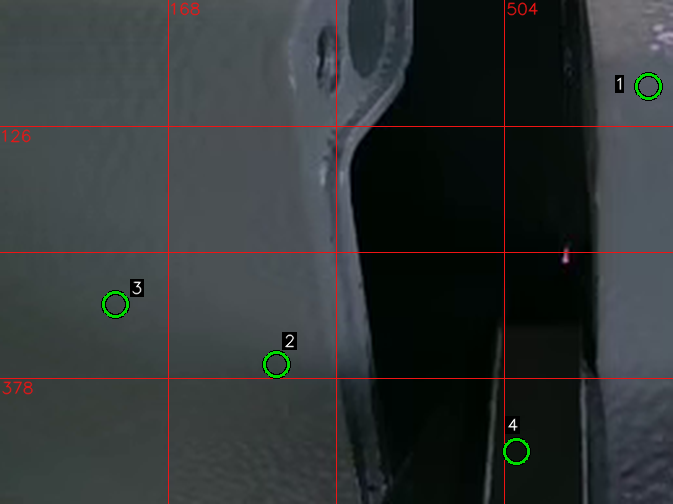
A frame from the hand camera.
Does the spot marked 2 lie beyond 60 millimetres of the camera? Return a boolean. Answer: true
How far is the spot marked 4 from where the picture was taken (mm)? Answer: 67 millimetres
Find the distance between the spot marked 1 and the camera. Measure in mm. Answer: 64 millimetres
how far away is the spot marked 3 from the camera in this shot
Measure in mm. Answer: 82 millimetres
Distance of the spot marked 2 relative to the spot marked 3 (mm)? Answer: 13 millimetres
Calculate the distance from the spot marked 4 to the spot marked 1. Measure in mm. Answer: 25 millimetres
